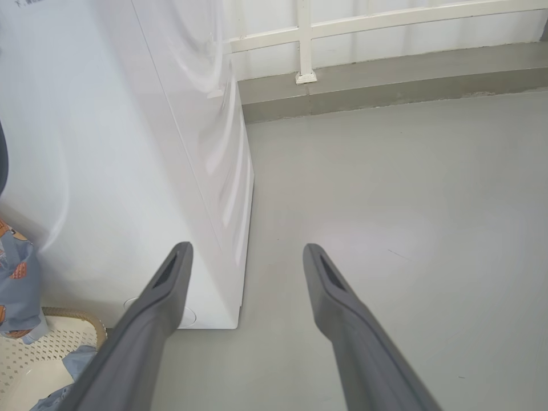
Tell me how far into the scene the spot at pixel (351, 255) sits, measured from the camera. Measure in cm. 53.3cm
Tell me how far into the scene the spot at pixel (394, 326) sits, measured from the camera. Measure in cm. 42.6cm
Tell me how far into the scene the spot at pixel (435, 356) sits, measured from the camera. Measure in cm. 38.8cm
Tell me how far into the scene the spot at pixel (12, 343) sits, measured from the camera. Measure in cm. 39.0cm
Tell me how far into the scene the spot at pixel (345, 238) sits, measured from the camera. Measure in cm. 56.5cm
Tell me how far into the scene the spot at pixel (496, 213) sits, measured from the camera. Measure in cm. 56.8cm
